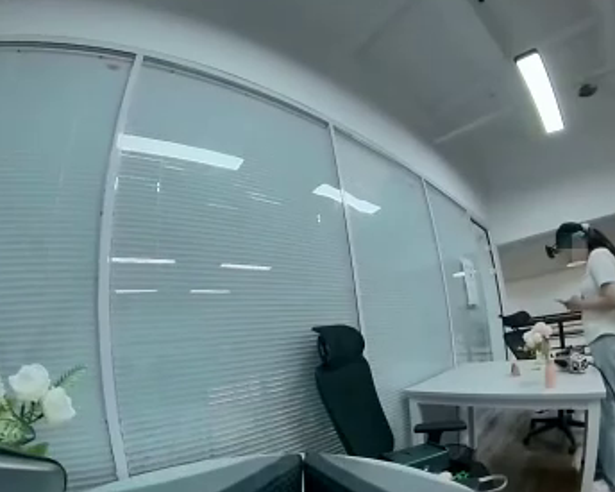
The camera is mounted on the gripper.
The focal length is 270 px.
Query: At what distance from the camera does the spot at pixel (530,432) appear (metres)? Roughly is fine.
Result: About 1.52 m.
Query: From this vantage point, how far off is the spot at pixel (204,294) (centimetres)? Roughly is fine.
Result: Roughly 87 cm.
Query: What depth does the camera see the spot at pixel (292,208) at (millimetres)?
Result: I'd say 1255 mm.
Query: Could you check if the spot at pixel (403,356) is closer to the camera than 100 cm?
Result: no
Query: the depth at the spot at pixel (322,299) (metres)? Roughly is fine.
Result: 1.18 m, roughly.
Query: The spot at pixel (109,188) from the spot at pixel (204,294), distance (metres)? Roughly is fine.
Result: They're about 0.48 m apart.
